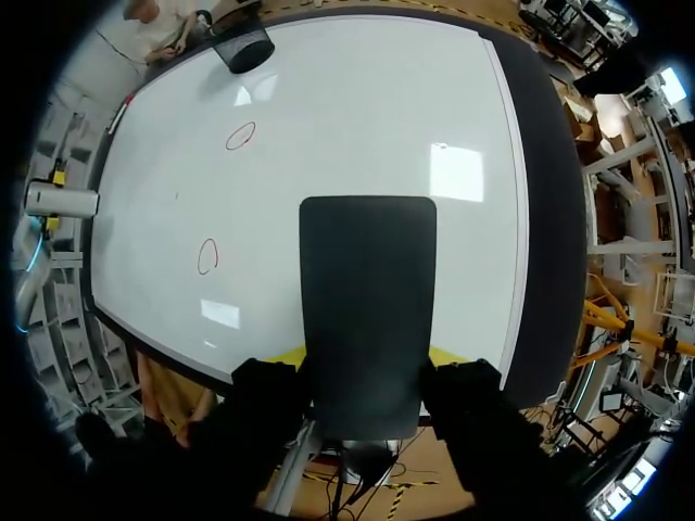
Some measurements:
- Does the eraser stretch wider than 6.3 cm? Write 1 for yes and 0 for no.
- 0
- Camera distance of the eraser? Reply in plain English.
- The eraser is at a depth of 8.4 cm.
